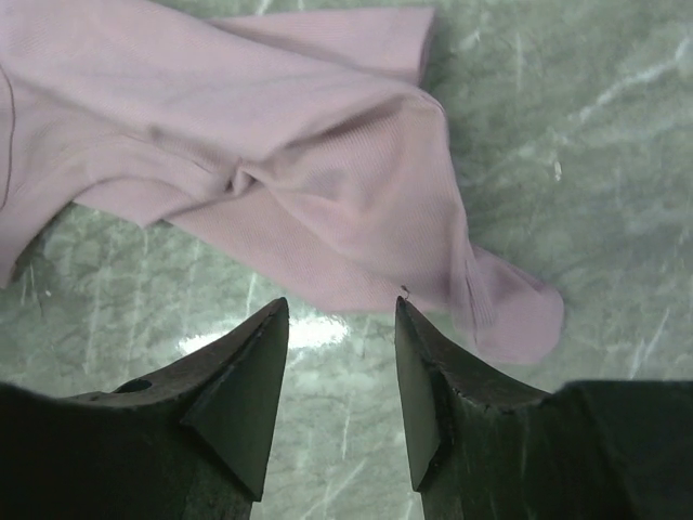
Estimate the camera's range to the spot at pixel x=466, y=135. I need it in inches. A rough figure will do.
Roughly 9 in.

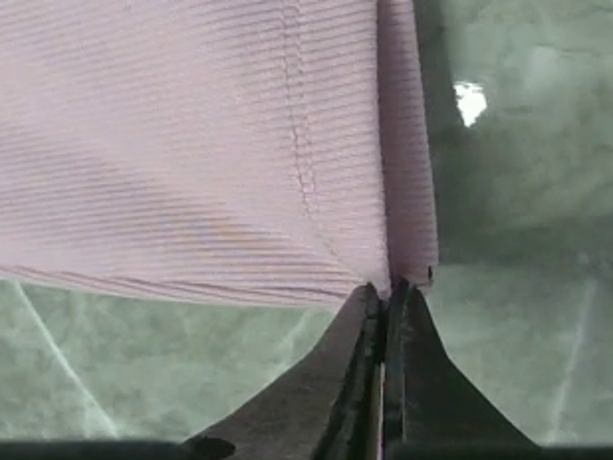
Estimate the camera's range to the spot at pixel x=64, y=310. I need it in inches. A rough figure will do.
Roughly 9 in.

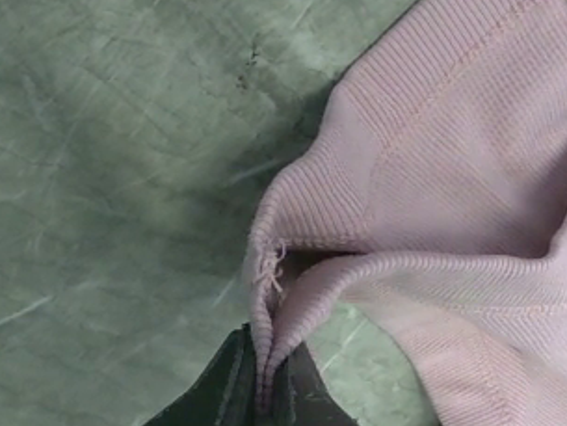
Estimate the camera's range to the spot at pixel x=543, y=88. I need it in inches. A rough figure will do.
Roughly 8 in.

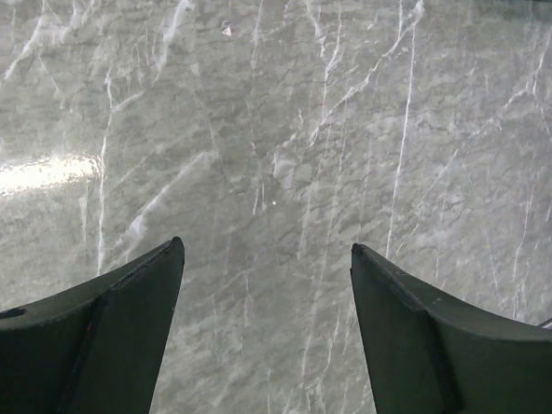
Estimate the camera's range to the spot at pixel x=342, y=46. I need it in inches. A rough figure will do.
Roughly 15 in.

